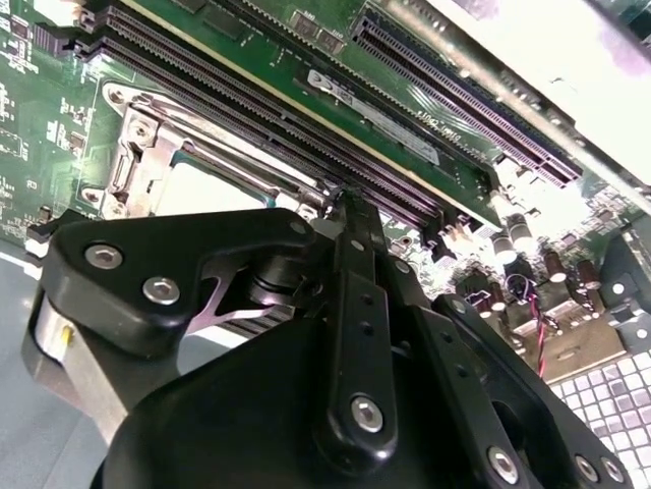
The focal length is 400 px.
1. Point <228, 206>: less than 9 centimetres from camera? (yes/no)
No
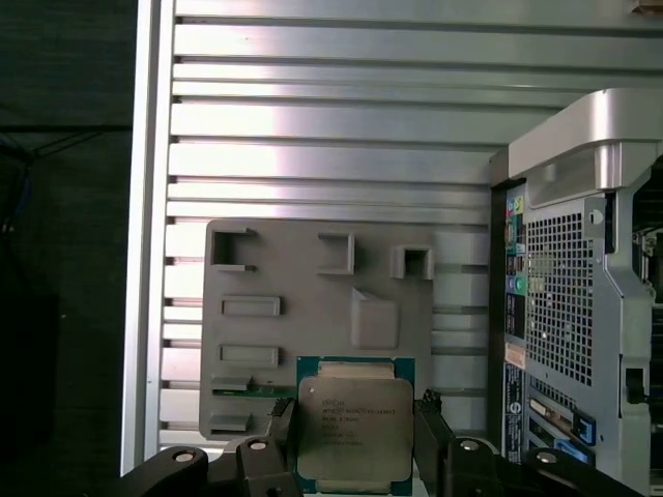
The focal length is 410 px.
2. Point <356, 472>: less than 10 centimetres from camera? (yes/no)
No
